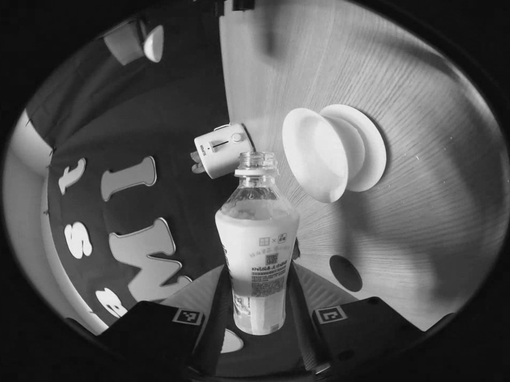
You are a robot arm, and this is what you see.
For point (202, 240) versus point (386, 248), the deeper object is point (202, 240).
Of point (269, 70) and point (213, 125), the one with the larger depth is point (213, 125).
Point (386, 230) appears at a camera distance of 13.1 cm.
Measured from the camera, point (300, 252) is 44.9 cm away.
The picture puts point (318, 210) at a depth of 26.5 cm.
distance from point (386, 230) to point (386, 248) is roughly 2.8 cm
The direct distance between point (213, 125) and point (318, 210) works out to 54.0 cm.
